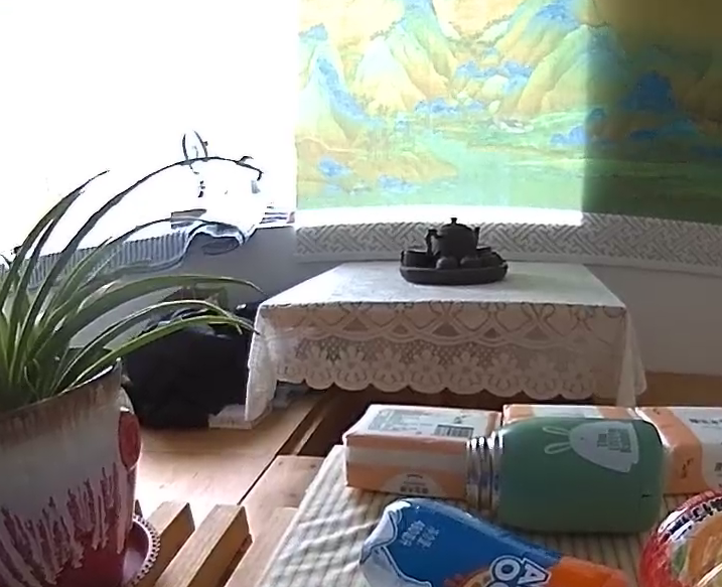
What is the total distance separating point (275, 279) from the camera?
6.362 feet

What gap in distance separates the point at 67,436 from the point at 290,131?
5.445 ft

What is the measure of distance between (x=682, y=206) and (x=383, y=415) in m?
1.524

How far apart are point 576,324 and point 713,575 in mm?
909

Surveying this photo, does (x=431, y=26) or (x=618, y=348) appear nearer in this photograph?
(x=618, y=348)

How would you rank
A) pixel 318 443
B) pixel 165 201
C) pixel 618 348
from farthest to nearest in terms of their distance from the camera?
1. pixel 165 201
2. pixel 318 443
3. pixel 618 348

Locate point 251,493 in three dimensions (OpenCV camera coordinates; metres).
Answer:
(-0.213, 0.364, 1.108)

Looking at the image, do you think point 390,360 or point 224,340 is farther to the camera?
point 224,340

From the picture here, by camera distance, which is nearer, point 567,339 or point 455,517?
point 455,517

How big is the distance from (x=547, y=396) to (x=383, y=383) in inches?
12.46

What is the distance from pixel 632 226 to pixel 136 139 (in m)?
2.118

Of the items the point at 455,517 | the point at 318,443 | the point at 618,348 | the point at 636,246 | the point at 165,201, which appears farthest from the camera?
the point at 165,201

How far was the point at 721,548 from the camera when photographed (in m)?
0.222

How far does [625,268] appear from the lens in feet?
5.640

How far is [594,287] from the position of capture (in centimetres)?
127.1

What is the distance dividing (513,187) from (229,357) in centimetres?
92.8

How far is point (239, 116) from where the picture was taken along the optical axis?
8.367 feet

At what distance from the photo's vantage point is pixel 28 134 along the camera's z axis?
8.871ft

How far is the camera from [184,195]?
2684 mm

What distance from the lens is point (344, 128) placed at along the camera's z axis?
183.4 cm

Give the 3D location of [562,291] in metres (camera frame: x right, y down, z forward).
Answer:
(0.406, -0.013, 1.222)

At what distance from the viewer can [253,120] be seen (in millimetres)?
2547

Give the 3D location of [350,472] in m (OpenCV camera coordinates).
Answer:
(-0.009, 0.133, 0.451)
